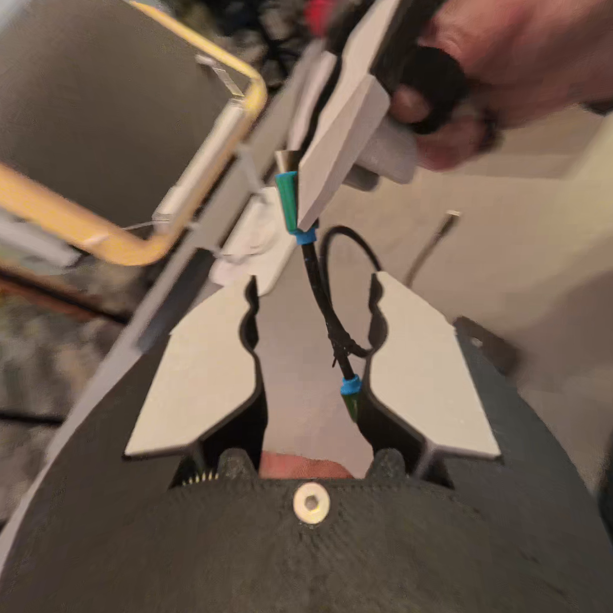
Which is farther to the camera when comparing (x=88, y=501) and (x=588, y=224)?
(x=588, y=224)

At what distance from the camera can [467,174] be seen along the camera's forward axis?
36.7cm

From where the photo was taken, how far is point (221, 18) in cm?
239.0

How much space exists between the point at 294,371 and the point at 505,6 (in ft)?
1.155

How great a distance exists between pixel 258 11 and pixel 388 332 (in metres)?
2.891

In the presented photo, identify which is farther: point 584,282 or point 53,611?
point 584,282

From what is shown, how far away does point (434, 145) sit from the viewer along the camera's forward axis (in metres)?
0.173

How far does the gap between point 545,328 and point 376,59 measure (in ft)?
0.870

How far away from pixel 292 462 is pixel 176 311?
15.54 inches

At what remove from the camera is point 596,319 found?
24.1cm

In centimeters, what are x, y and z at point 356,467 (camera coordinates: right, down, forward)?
(5.0, 16.0, 29.5)

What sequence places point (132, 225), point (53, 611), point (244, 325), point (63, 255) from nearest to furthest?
1. point (53, 611)
2. point (244, 325)
3. point (132, 225)
4. point (63, 255)

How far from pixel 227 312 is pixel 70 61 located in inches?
20.38

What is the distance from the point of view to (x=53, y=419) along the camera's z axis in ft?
5.083

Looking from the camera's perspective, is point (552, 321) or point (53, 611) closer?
point (53, 611)

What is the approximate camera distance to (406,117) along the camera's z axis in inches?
5.21

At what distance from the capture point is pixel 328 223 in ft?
1.533

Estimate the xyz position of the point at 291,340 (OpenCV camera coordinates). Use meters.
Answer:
(-0.020, 0.048, 0.407)

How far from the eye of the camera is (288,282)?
0.458 meters

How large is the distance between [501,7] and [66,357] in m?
3.176

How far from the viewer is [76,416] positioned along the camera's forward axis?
2.058 ft

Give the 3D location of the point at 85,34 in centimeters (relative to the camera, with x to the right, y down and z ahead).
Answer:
(-29.8, -36.6, 39.4)

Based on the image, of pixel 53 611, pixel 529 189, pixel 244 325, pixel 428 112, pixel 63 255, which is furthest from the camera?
pixel 63 255
